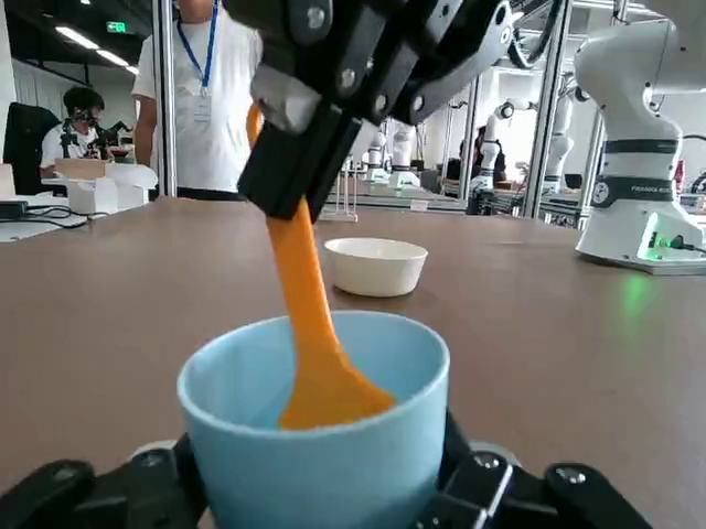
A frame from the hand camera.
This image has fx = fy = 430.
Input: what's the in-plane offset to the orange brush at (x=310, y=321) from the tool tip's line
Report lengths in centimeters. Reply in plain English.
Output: To aim the arm at the orange brush at (x=310, y=321), jog it 0.5 centimetres left and 3.8 centimetres up.
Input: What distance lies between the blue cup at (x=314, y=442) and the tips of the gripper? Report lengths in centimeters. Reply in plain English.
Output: Measured at the fingertips, my distance to the blue cup at (x=314, y=442) is 7.4 centimetres.
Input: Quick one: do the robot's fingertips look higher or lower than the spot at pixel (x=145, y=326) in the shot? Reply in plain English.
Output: In the shot, the robot's fingertips appear lower than the spot at pixel (x=145, y=326).
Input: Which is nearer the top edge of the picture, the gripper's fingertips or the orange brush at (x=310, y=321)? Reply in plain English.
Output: The orange brush at (x=310, y=321) is nearer the top of the picture than the gripper's fingertips.
